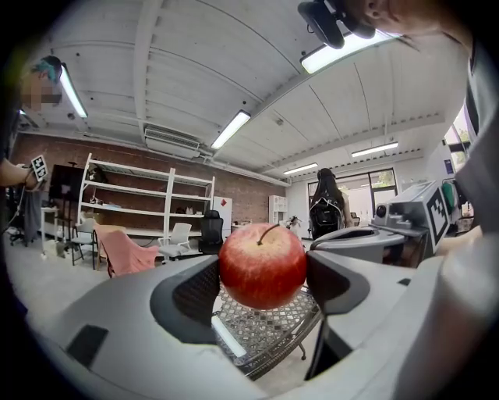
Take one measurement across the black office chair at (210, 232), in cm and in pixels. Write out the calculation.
Actual span ≈ 37.9 cm
Edges: (201, 232), (222, 232)
Apparent span = 222 - 201 = 21 px
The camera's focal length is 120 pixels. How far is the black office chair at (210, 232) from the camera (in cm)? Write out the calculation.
Distance from the camera = focal length * actual span / apparent span = 120 * 37.9 / 21 = 216.6 cm
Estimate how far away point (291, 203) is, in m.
5.08
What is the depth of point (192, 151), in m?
2.38
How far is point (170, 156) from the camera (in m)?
2.36
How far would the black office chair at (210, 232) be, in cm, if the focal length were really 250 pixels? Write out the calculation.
Distance from the camera = focal length * actual span / apparent span = 250 * 37.9 / 21 = 451.2 cm
